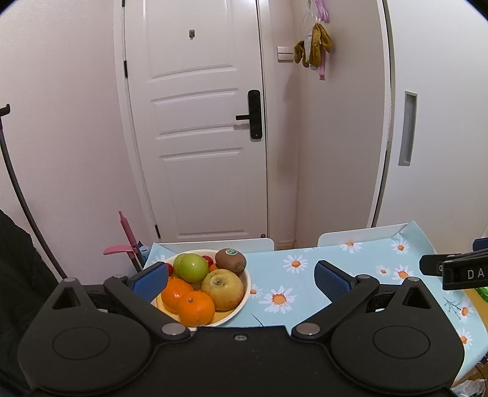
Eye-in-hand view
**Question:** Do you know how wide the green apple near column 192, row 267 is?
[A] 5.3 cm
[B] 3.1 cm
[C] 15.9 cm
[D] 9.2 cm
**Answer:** A

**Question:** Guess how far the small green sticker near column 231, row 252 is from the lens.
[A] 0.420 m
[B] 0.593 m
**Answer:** A

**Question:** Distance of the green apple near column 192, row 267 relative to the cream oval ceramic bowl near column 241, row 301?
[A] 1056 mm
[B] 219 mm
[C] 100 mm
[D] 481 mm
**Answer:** C

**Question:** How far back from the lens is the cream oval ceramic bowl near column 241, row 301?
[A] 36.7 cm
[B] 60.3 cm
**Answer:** A

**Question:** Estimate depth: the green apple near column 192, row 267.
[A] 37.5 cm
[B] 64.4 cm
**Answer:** A

